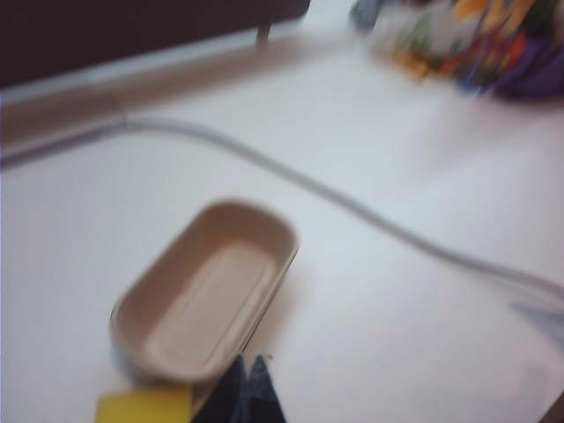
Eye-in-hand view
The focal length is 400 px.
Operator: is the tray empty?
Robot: Yes, nothing is visible inside the tray.
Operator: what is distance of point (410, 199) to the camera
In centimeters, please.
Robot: 52.2 cm
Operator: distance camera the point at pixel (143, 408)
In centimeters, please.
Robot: 30.1 cm
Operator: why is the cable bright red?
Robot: It isn't red, the cable looks grey.
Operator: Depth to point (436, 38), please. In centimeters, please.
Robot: 71.2 cm
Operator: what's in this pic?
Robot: A blurry view of a white surface with a beige tray, a yellow object next to it, a grey cable running across, and a colourful pile in the background.
